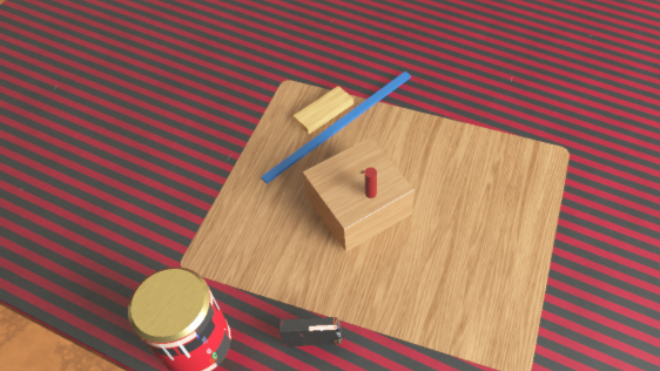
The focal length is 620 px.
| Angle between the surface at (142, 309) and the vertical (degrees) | 90 |
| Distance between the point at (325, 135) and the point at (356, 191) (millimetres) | 136 |
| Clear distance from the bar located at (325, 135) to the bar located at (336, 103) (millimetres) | 11 |
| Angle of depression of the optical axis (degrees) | 56 |
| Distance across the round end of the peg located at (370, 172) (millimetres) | 14 |
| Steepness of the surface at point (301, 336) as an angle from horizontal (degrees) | 89 |
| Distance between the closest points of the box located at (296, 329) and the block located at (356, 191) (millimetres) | 96 |
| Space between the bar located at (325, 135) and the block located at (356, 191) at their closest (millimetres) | 49 |
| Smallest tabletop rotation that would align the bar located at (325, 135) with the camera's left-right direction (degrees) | 42 |
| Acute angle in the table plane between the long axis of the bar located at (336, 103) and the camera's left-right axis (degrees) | 40 |
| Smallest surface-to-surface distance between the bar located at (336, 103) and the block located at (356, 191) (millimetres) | 84 |
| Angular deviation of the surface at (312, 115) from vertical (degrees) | 89 |
